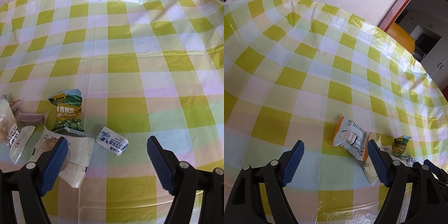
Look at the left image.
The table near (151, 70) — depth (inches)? About 8.8 in from the camera.
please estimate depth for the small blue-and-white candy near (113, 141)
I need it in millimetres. Approximately 145 mm.
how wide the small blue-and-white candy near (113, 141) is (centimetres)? Just about 2.2 cm.
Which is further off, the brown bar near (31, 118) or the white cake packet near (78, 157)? The brown bar is further away.
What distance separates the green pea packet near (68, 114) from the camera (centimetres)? I'd estimate 16.0 cm.
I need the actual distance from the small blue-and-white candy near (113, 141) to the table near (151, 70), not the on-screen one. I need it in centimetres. ~14.7 cm
